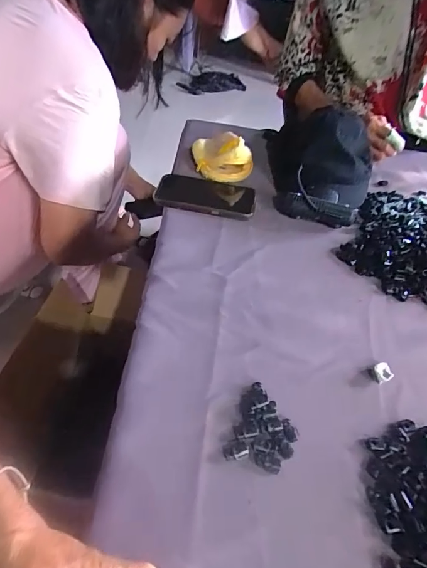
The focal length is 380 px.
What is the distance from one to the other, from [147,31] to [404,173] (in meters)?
0.546

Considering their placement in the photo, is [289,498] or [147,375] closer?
[289,498]

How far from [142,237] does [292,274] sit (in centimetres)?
77.9

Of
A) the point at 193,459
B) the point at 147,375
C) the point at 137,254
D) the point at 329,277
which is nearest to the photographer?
the point at 193,459

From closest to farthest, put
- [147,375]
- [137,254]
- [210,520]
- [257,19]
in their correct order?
[210,520]
[147,375]
[137,254]
[257,19]

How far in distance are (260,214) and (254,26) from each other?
1.722 m

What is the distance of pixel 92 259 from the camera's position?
767 millimetres

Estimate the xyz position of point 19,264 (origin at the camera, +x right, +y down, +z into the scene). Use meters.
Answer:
(-0.387, -0.040, 0.756)

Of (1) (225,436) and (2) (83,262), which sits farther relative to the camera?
(2) (83,262)

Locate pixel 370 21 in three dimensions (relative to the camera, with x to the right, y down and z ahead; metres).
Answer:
(0.284, -0.477, 0.686)

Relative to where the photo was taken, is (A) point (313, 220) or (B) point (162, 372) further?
(A) point (313, 220)

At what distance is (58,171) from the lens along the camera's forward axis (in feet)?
2.132

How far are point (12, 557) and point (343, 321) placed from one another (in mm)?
369

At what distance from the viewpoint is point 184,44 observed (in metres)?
1.854

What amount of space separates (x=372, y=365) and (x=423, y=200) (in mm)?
356

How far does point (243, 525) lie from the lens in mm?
297

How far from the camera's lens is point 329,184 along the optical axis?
1.874 feet

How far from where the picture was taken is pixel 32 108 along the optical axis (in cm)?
60.2

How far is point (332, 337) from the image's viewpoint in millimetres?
426

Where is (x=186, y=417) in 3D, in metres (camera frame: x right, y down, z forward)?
(-0.025, 0.125, 0.352)

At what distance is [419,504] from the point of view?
30.7 centimetres

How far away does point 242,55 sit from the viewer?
6.751 ft

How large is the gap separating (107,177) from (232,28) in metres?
1.563
